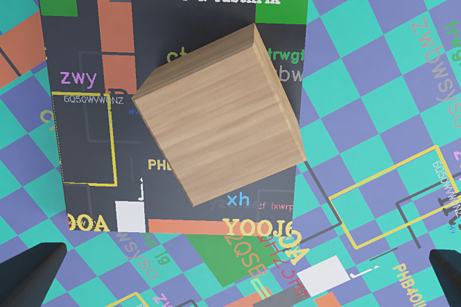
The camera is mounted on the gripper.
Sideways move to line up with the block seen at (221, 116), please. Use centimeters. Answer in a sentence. Compared with the fingertips, the block seen at (221, 116) sits off to the side by 1.1 cm left.
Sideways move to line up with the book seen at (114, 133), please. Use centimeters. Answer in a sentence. Compared with the fingertips, the book seen at (114, 133) sits off to the side by 6.8 cm left.
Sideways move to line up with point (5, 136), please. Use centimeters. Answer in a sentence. Compared with the fingertips, point (5, 136) sits off to the side by 13.1 cm left.
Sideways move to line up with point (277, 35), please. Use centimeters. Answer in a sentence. Compared with the fingertips, point (277, 35) sits off to the side by 1.2 cm right.
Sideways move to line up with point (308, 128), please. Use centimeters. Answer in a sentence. Compared with the fingertips, point (308, 128) sits off to the side by 3.0 cm right.
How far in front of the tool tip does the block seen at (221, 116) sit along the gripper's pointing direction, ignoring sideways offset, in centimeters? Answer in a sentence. Only counting the approach direction, the block seen at (221, 116) is forward of the fingertip plane by 7.8 cm.
